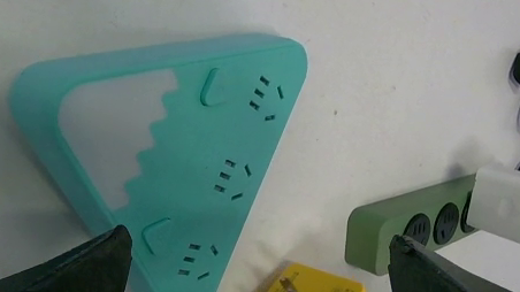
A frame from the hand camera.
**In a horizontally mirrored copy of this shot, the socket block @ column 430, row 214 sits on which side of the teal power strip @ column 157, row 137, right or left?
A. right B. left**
B

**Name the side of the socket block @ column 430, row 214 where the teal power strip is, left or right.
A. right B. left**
B

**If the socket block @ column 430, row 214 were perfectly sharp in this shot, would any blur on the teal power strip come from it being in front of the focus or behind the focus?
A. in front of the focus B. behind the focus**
A

